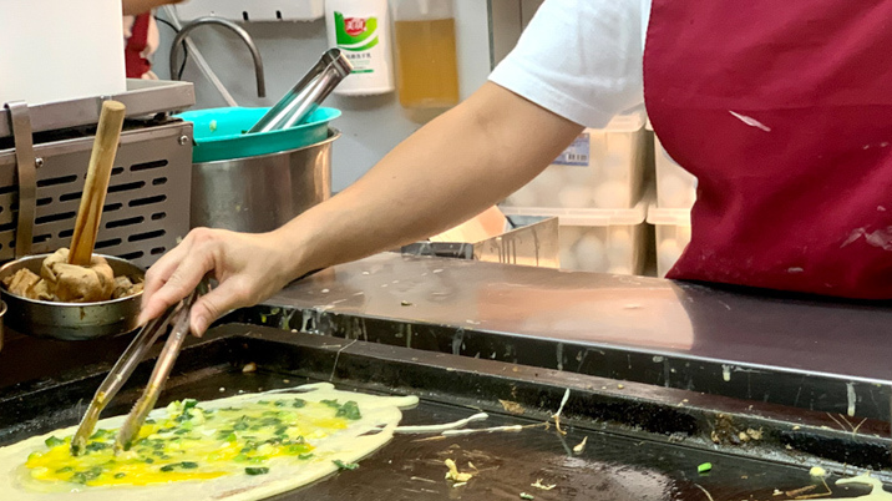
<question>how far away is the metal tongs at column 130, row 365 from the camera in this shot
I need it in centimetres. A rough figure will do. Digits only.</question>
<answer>138</answer>
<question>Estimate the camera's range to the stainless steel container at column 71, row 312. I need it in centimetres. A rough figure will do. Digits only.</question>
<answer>137</answer>
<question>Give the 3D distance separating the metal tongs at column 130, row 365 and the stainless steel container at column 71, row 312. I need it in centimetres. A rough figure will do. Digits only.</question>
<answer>6</answer>
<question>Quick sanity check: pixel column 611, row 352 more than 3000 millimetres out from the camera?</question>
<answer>nope</answer>
